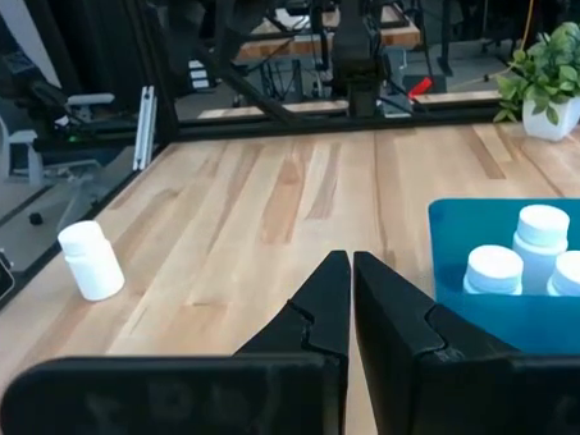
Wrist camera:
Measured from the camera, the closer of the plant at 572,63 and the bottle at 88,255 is the bottle.
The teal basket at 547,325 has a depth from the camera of 27.6 centimeters.
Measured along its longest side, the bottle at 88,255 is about 7.7 centimeters.
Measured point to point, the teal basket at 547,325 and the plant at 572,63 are 44.0 centimeters apart.
